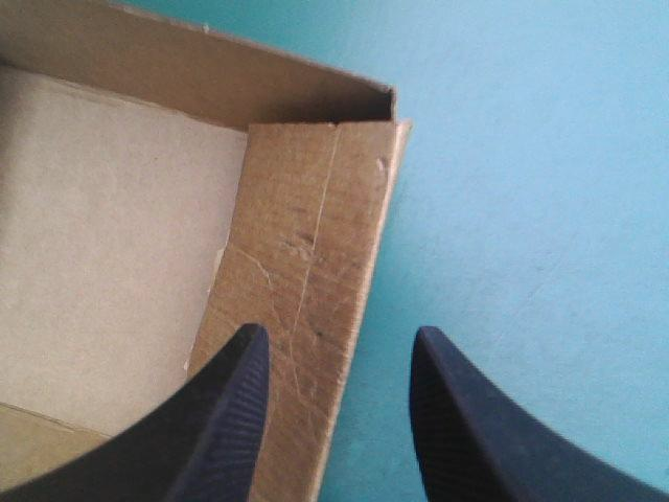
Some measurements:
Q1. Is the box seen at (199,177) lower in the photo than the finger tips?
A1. no

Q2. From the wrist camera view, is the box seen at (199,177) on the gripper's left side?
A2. yes

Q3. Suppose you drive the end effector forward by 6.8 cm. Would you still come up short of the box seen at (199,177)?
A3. yes

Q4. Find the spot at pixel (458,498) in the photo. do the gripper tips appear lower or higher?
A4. higher

